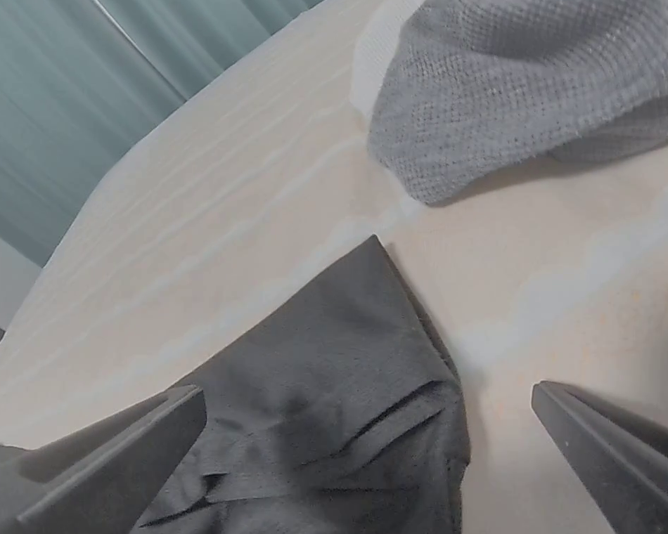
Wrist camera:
Prompt: Distance from the surface at (x=85, y=74) to the surface at (x=508, y=441)? Roughly is fine.
Response: 179 cm

Prompt: Which one is deeper in the image, the surface at (x=314, y=197) or the surface at (x=508, y=441)?
Response: the surface at (x=314, y=197)

Prompt: For this image, is the camera closer to the surface at (x=195, y=315) or not, when compared with the surface at (x=473, y=107)?
Response: no

Prompt: Need depth of the surface at (x=662, y=239) from the camera. Roughly is fine.
Response: 8 cm

Prompt: Hey, which is nearer the camera, the surface at (x=85, y=74) or the surface at (x=564, y=78)?
Response: the surface at (x=564, y=78)

Prompt: Roughly how far is the surface at (x=195, y=315) from the surface at (x=662, y=239) in the actual scene? Roughly is fine.
Response: 23 cm

Prompt: Between the surface at (x=314, y=197) and the surface at (x=473, y=107), what's the distance? Roughly is fine.
Response: 11 cm

